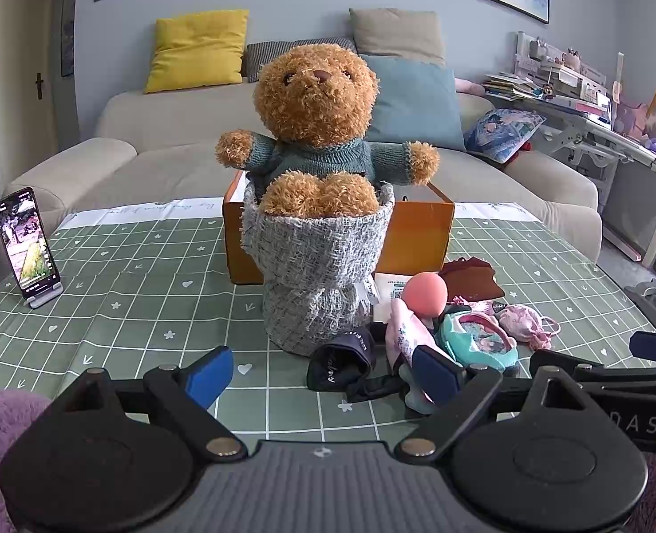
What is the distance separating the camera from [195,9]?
1.099 meters

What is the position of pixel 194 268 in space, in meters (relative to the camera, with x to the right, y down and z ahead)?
(-0.194, 0.003, 0.454)

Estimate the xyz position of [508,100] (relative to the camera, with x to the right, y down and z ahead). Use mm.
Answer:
(874, -803, 1280)

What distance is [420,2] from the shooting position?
1.189 m

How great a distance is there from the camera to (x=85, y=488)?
0.118ft

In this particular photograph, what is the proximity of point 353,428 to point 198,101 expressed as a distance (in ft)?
4.431

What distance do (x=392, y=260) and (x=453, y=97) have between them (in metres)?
1.160

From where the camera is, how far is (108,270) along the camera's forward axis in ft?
1.434

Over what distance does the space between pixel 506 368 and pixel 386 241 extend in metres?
0.214

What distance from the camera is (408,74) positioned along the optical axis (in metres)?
1.170

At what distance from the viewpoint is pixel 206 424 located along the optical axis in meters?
0.064

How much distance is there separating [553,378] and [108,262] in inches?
22.45

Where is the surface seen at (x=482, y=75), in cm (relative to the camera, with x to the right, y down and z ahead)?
(82.6, -101.7, 140.5)

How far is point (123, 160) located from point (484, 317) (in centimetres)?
127.9

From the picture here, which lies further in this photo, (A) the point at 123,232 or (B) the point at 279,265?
(A) the point at 123,232

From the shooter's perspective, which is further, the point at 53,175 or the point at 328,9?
the point at 328,9

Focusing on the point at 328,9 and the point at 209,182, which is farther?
the point at 328,9

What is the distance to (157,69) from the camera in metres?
1.101

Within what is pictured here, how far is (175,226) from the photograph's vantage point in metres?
0.570

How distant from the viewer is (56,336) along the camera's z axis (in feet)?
1.010

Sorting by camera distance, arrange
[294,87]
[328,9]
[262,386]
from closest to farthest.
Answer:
[294,87] → [262,386] → [328,9]

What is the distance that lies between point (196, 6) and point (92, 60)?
1.986 ft

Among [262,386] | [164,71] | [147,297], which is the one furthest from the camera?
[164,71]
